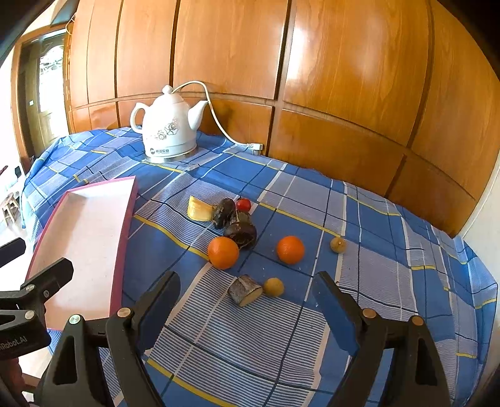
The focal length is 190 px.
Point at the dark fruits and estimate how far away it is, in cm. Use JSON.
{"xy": [240, 233], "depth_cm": 25.2}
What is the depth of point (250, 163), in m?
0.478
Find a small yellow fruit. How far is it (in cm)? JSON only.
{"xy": [273, 286], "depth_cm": 21.5}
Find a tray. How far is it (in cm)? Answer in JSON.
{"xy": [123, 247], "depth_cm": 22.8}
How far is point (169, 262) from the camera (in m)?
0.234
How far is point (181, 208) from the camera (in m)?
0.316
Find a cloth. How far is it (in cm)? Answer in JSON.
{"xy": [391, 266], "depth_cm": 27.1}
